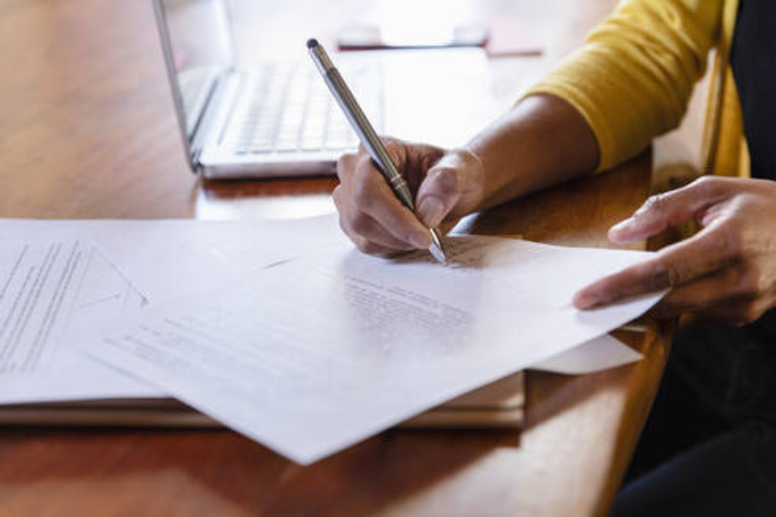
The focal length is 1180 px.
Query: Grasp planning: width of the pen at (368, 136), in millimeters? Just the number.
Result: 9
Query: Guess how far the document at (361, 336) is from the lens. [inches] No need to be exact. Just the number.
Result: 23
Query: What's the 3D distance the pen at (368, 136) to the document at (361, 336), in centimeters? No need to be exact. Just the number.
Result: 13
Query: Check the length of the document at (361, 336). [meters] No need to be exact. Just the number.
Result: 0.29
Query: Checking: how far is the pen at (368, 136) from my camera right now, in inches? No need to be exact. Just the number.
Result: 26
